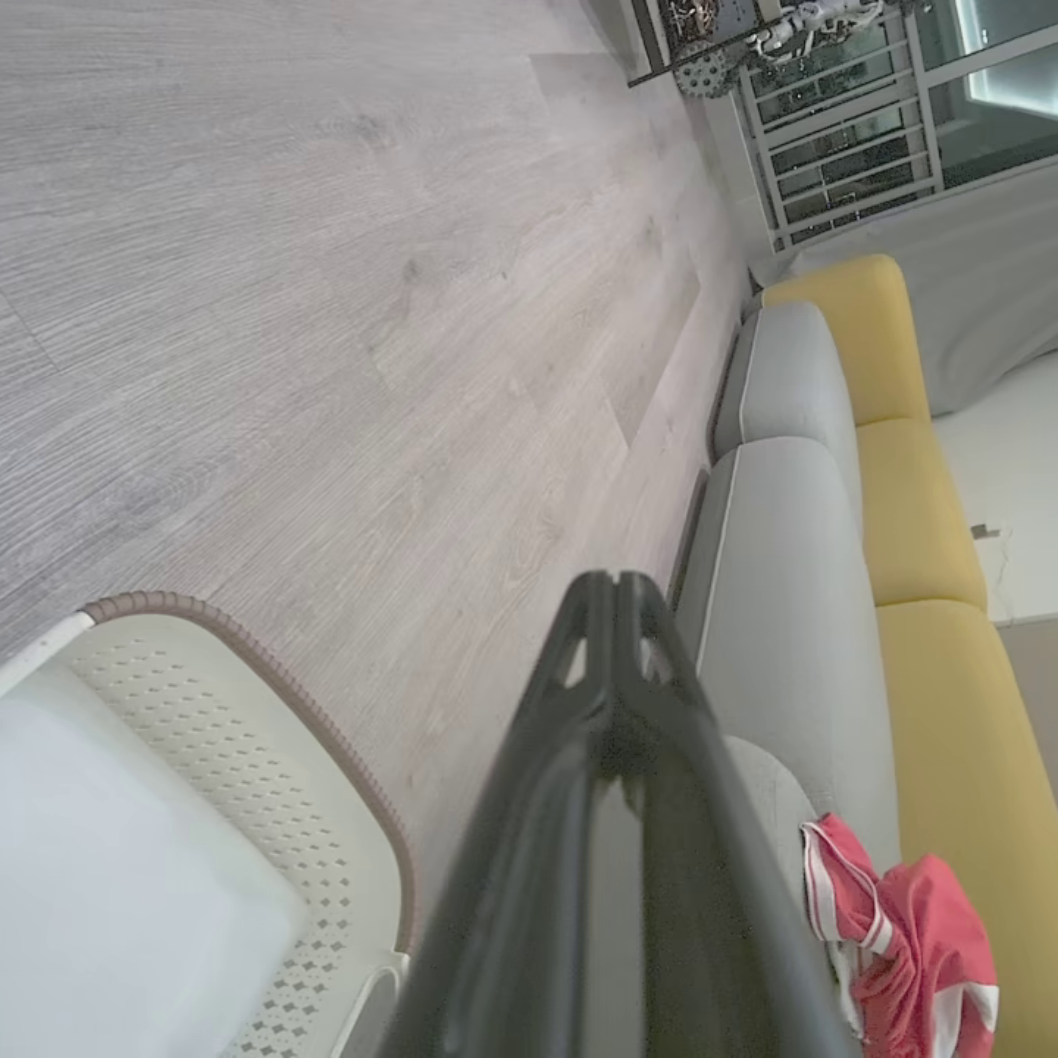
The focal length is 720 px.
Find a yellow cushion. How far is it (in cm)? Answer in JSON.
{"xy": [861, 296], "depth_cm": 291.2}
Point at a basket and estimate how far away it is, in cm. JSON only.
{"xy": [90, 872], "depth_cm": 38.9}
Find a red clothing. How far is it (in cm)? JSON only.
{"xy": [894, 923], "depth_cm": 61.1}
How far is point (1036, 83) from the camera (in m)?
3.443
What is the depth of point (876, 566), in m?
2.235
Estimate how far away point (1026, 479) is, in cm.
295.9
